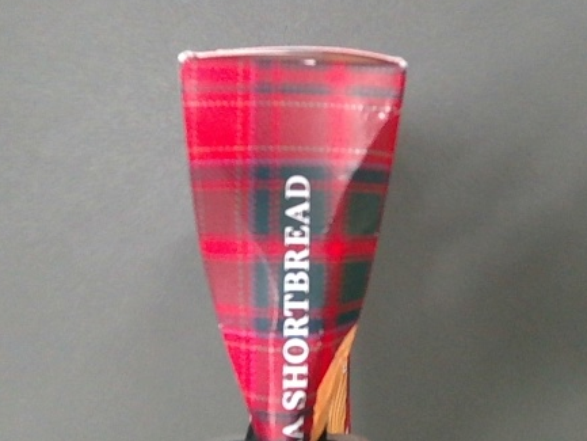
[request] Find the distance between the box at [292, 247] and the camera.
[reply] Close to 0.09 m.
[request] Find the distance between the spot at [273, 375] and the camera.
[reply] Close to 0.10 m.
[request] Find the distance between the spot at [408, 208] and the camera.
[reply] Close to 0.27 m.
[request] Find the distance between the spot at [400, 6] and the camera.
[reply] Close to 0.26 m.
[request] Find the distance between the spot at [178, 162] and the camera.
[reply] Close to 0.28 m.
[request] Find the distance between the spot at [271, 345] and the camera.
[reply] Close to 0.10 m.
